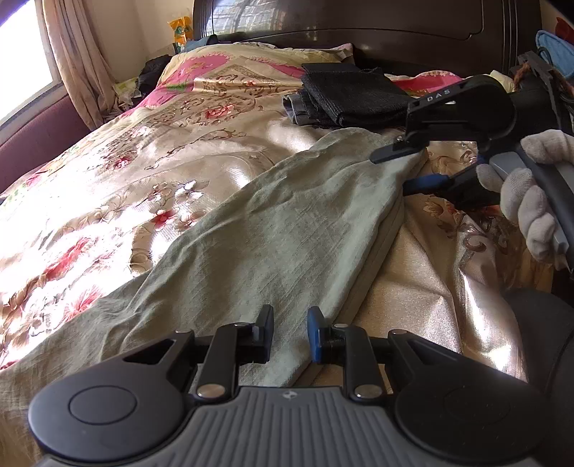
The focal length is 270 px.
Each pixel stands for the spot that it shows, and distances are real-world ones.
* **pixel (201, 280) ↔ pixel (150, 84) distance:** 58.9 in
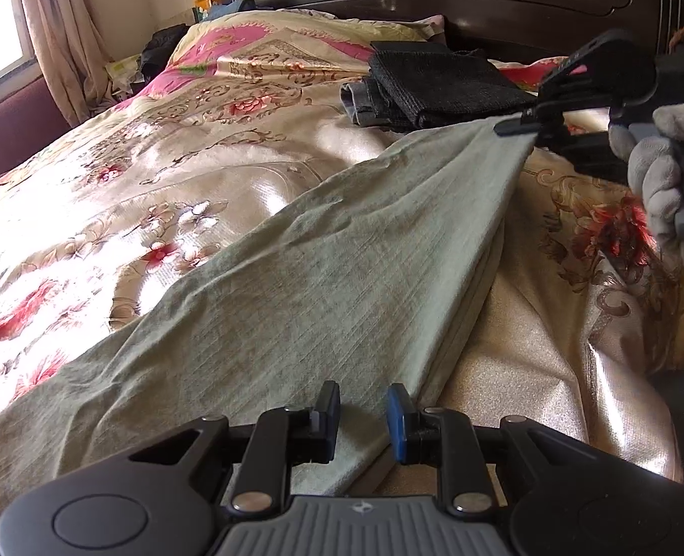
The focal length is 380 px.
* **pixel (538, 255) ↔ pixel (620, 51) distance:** 6.1 in
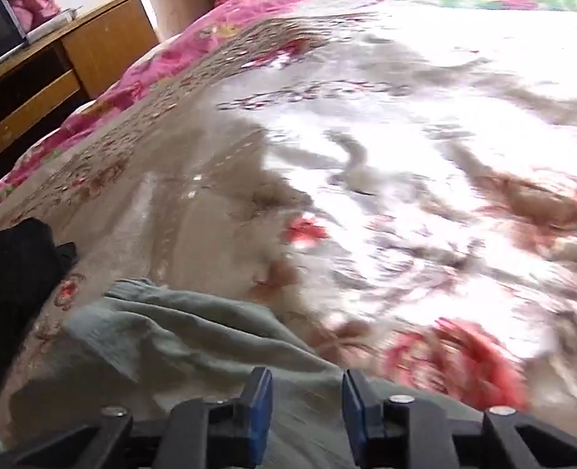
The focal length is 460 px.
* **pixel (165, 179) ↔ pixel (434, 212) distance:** 10.1 in
